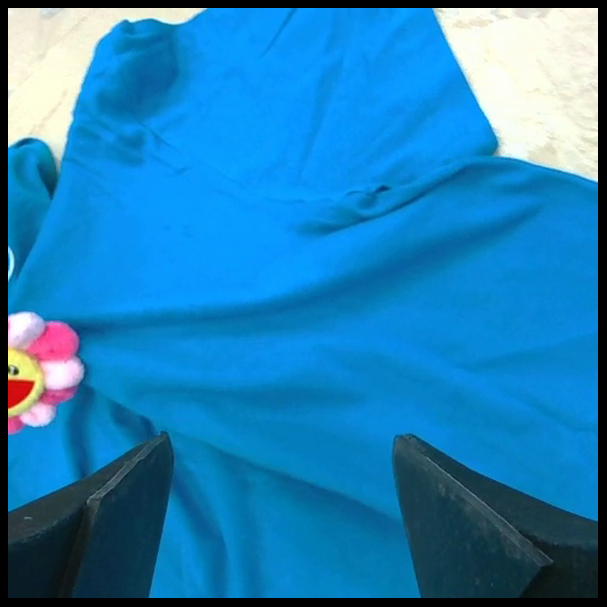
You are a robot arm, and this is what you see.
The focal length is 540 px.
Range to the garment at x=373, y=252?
9.9 inches.
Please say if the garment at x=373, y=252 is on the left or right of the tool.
Right.
